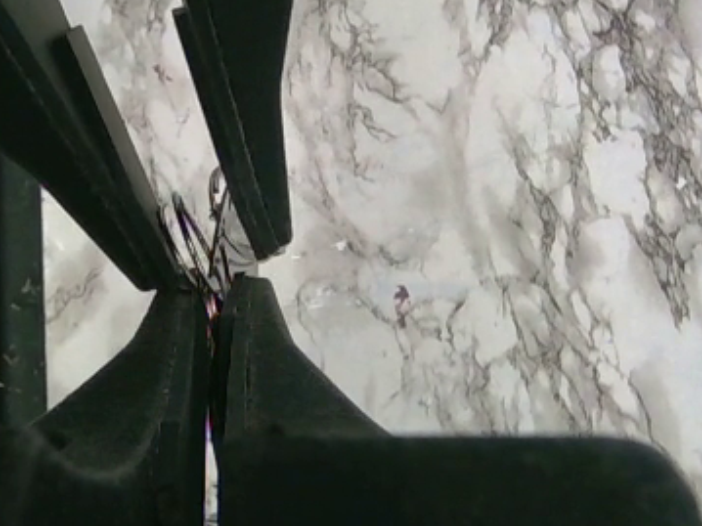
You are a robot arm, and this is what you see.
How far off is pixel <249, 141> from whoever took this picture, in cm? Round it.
Looks like 11 centimetres.
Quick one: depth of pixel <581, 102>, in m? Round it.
Depth: 0.51 metres.
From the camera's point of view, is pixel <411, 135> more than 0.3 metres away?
yes
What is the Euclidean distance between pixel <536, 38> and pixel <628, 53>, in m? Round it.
My estimate is 0.06 metres.
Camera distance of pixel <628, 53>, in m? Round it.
About 0.52 metres from the camera.
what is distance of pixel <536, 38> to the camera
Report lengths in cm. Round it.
51 centimetres.
